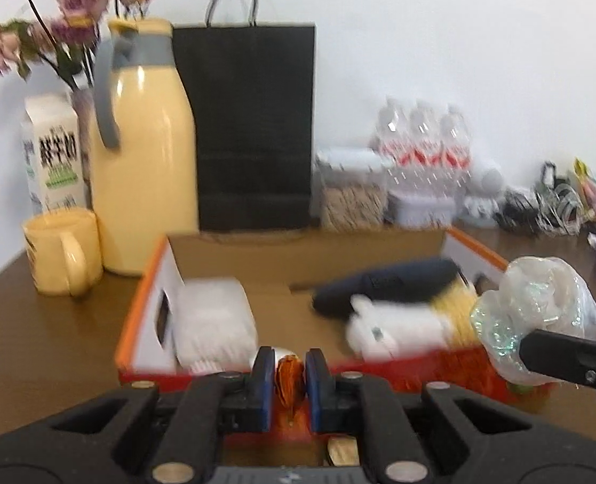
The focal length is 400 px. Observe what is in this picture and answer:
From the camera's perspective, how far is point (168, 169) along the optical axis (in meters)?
0.452

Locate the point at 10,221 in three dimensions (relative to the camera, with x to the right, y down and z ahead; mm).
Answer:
(-585, -49, 659)

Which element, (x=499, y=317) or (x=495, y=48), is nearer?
(x=499, y=317)

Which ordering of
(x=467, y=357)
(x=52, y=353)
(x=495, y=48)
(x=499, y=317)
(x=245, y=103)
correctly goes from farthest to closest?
(x=495, y=48), (x=245, y=103), (x=52, y=353), (x=467, y=357), (x=499, y=317)

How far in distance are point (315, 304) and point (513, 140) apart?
640 mm

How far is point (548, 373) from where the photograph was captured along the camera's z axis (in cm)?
14.0

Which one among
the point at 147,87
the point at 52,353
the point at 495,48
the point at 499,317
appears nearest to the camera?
the point at 499,317

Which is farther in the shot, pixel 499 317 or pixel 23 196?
pixel 23 196

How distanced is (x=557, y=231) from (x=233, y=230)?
2.154ft

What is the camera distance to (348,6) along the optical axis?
0.623 meters

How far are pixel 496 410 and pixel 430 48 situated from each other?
0.746m

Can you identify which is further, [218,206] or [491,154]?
[491,154]

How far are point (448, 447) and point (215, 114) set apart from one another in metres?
0.567

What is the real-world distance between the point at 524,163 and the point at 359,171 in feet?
1.481

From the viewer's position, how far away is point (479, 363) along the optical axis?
0.234m

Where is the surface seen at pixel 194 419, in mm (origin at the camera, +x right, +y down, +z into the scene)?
(-21, 36, 74)

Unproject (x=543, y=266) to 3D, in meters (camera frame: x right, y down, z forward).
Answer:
(0.115, 0.010, 0.162)

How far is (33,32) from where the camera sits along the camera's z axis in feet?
1.481

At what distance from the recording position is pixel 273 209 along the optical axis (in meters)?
0.612

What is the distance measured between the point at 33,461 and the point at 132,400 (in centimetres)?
3.1

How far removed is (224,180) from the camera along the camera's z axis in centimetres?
59.2

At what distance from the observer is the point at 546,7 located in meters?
0.650

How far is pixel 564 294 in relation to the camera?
15.0 centimetres
